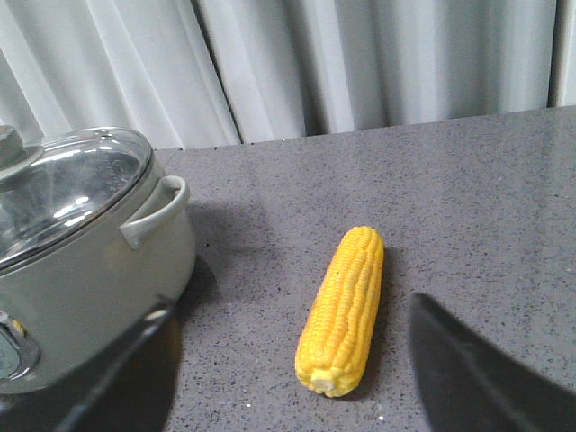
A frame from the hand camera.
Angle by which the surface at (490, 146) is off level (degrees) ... 0 degrees
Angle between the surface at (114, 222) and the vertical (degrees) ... 10 degrees
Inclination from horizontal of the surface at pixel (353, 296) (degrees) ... 27 degrees
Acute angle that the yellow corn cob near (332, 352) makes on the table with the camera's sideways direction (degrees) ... 68 degrees
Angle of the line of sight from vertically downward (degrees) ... 56 degrees
